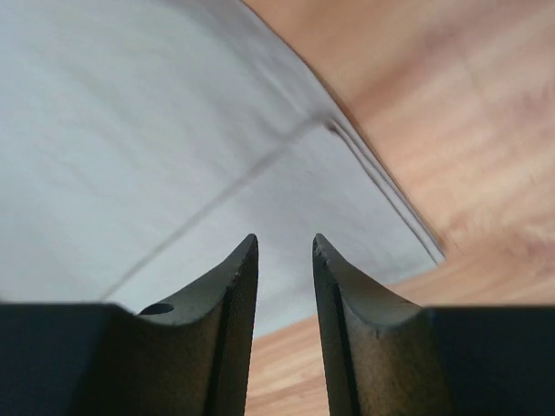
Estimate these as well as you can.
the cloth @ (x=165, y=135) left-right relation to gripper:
left
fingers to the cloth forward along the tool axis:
11.3 centimeters
